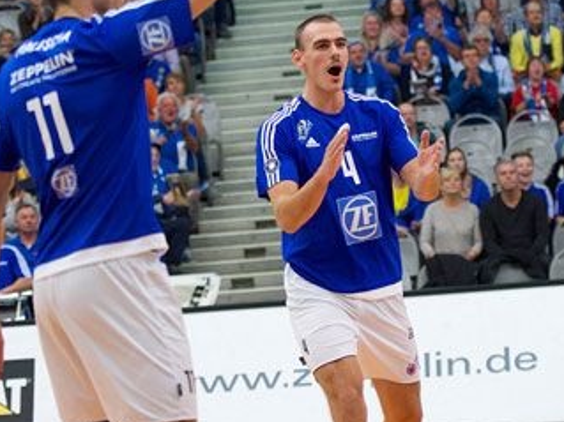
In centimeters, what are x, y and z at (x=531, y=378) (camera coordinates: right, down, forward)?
(210, 141, 1369)

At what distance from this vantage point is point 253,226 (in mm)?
19464

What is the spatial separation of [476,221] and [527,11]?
4.05 metres

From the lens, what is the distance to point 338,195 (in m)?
8.66

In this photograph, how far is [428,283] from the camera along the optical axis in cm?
1606

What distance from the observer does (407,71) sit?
63.3 feet

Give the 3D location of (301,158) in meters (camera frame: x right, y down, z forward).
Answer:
(0.11, -0.29, 8.81)

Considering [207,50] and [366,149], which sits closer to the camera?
[366,149]

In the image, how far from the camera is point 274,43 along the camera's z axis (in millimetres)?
22629

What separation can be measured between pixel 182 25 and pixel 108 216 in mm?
738

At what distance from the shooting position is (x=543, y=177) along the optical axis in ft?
57.7

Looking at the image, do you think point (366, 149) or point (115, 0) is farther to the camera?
point (366, 149)

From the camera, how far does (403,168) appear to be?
341 inches

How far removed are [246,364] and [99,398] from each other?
27.1 feet

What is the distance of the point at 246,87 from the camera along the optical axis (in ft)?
71.6

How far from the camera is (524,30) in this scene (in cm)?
1956

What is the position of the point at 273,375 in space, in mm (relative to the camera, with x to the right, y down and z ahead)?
(-76, 1415, 13961)

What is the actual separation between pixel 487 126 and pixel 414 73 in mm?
1347

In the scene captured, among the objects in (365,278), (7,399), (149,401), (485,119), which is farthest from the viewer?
(485,119)

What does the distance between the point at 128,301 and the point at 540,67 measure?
44.2 feet

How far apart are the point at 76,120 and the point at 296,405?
8362mm

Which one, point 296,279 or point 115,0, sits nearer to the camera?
point 115,0

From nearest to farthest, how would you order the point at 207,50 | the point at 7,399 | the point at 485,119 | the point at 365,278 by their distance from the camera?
the point at 365,278
the point at 7,399
the point at 485,119
the point at 207,50
